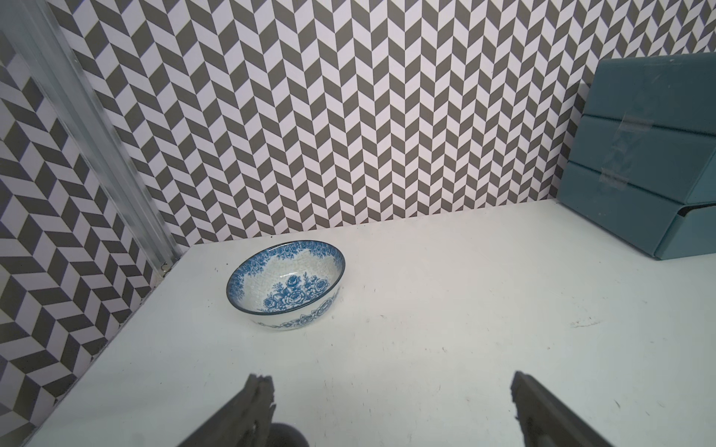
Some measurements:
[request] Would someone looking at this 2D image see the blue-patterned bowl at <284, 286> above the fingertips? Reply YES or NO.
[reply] YES
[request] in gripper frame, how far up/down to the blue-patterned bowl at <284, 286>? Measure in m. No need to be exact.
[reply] 0.12 m down
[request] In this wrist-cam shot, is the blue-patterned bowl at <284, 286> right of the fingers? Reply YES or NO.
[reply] NO
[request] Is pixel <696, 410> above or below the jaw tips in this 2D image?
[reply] below
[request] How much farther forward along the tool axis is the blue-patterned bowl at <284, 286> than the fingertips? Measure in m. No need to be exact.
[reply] ~0.21 m
